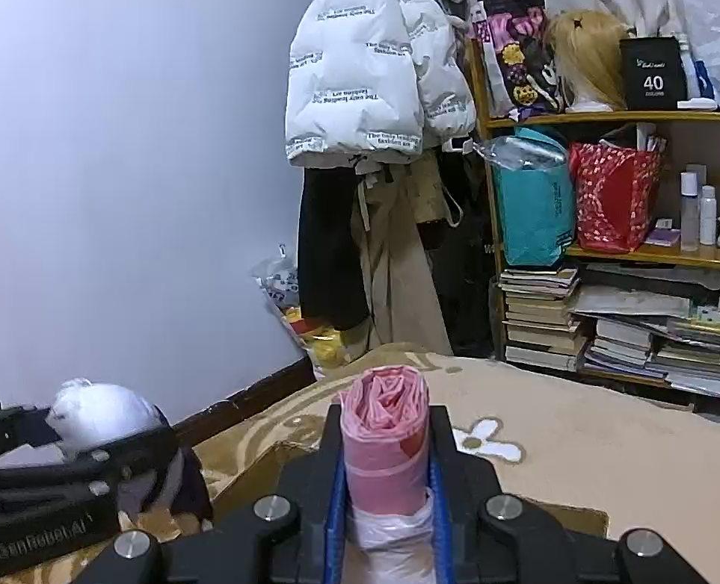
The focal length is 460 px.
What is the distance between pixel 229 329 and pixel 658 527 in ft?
4.008

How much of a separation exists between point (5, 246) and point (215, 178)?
62.0 cm

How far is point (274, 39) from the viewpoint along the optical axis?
1.282 metres

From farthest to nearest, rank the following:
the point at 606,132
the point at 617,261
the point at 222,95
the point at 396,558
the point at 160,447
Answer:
the point at 222,95 > the point at 617,261 > the point at 606,132 > the point at 160,447 > the point at 396,558

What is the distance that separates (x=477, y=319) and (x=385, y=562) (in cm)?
123.2

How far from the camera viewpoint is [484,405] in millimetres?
524

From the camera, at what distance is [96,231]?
3.446 ft

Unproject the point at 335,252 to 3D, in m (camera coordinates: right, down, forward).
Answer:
(-0.064, -0.101, 1.187)

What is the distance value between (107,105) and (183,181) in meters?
0.310

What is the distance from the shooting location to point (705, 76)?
27.02 inches

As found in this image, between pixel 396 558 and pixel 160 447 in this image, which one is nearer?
pixel 396 558

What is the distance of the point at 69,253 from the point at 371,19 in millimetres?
916

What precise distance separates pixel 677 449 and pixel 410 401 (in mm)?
433

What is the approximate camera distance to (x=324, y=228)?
117.7cm

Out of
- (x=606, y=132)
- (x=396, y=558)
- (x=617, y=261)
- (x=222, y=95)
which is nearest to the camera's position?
(x=396, y=558)

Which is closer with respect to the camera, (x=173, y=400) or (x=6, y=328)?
(x=6, y=328)

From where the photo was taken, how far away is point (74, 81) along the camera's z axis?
942mm

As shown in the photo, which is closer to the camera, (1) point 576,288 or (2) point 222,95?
(1) point 576,288

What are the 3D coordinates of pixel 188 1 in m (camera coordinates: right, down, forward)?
(-0.513, -0.845, 1.088)

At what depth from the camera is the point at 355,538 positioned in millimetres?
91

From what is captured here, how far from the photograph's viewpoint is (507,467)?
410 mm

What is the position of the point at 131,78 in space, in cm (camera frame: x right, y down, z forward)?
(-62.1, -57.5, 104.1)

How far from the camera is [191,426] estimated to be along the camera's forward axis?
4.199 feet
